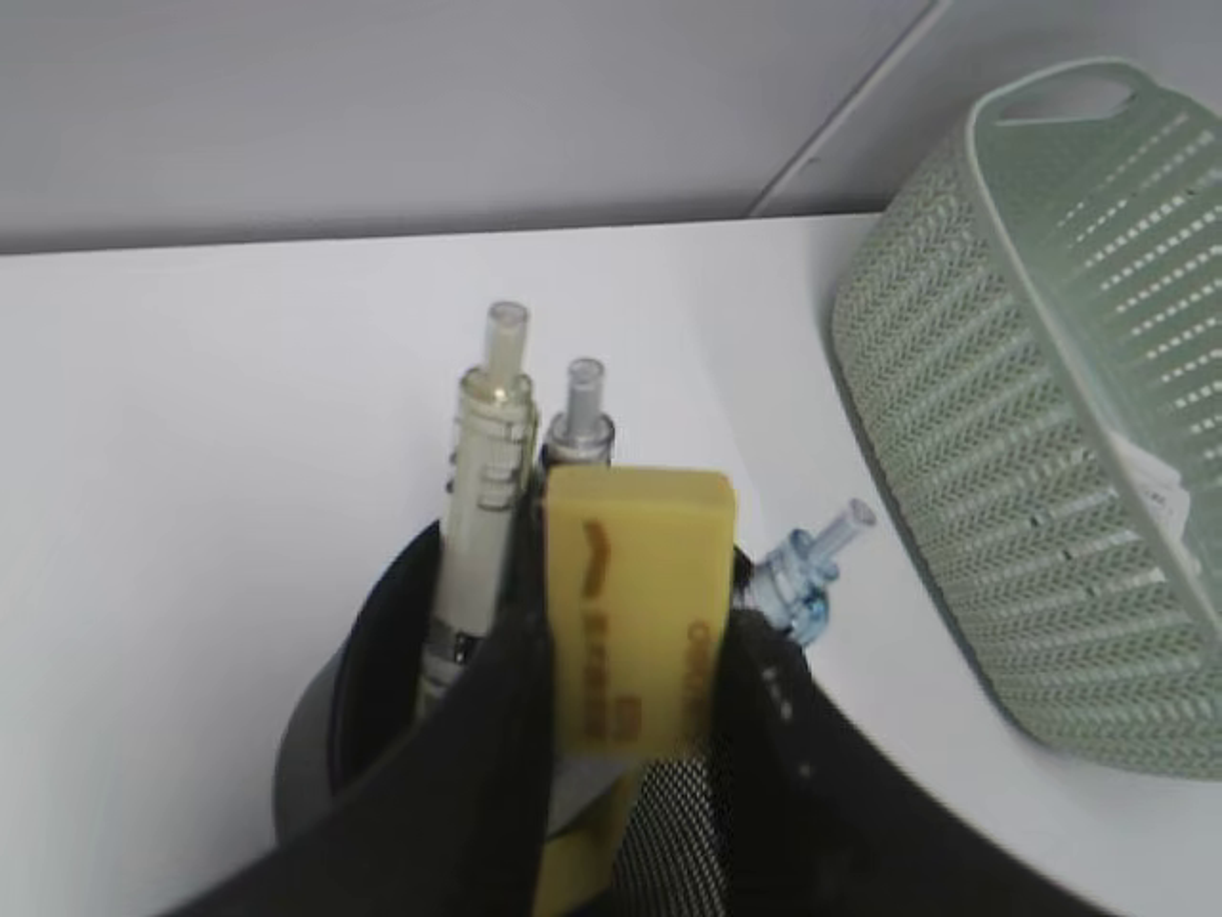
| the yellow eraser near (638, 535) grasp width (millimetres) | 20 |
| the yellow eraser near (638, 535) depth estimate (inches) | 4.1 |
